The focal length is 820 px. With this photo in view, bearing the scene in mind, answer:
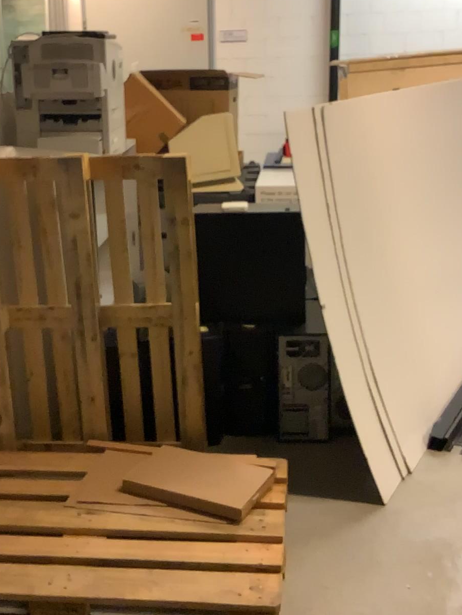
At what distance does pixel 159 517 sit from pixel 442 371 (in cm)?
173

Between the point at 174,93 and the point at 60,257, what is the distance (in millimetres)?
1984

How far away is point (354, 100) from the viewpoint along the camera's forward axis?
3194 mm

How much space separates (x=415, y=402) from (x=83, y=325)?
4.56 ft

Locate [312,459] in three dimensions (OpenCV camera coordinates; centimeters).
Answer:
(31, 58, 321)

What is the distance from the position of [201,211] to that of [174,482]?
113 cm

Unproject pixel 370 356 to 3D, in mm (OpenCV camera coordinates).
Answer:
(521, 183, 3111)

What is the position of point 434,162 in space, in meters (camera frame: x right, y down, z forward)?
(0.98, -0.70, 3.90)

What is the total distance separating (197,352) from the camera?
332 centimetres

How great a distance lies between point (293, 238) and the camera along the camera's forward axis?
3.27 metres

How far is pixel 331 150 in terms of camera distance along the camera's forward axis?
2.98 m

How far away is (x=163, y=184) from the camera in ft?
9.24

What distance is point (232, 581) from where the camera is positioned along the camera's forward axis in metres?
2.31

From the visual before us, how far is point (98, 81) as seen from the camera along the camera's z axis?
3376mm

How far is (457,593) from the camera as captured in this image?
2443mm

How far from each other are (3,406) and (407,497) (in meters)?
1.54

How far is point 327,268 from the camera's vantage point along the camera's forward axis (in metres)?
2.92
